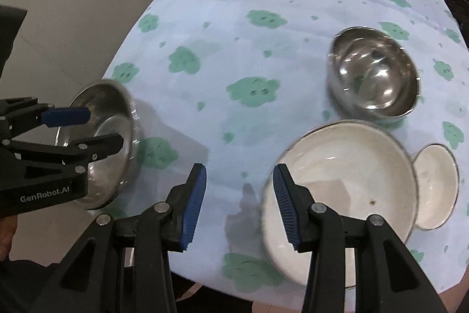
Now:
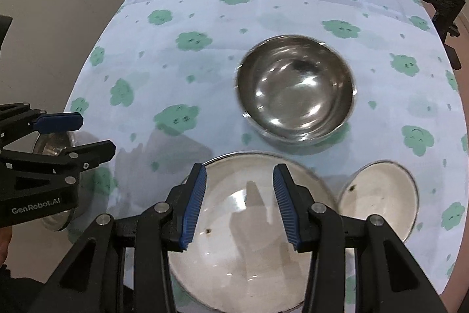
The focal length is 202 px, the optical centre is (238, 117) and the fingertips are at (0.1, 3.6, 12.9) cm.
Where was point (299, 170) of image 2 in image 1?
[388, 141]
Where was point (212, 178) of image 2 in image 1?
[305, 147]
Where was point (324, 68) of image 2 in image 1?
[394, 60]
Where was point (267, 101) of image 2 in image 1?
[352, 80]
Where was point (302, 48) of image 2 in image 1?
[378, 40]
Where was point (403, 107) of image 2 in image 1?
[442, 105]
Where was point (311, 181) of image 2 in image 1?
[398, 150]
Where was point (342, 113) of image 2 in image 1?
[411, 99]
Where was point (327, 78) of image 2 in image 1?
[397, 68]
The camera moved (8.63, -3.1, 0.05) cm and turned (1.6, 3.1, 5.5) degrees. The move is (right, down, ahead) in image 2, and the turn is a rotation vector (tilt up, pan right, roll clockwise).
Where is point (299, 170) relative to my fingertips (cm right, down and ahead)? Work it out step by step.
In image 1: (388, 141)
Lens distortion: too large to triangulate
Estimated depth ~ 15.7 cm
Right of the camera ~ 5.0 cm
Down from the camera ~ 4.4 cm
Offset = (right, down, depth) - fingertips = (5.0, 4.4, 15.7) - (0.1, 3.6, 12.9) = (4.9, 0.8, 2.8) cm
Between the fingers? no
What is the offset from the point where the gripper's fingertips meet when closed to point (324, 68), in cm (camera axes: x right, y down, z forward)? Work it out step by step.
In image 1: (394, 60)
Lens distortion: too large to triangulate
Estimated depth ~ 20.4 cm
Right of the camera ~ 9.5 cm
Down from the camera ~ -5.3 cm
Offset = (right, down, depth) - fingertips = (9.5, -5.3, 20.4) - (0.1, 3.6, 12.9) = (9.4, -8.9, 7.5) cm
Between the fingers? no
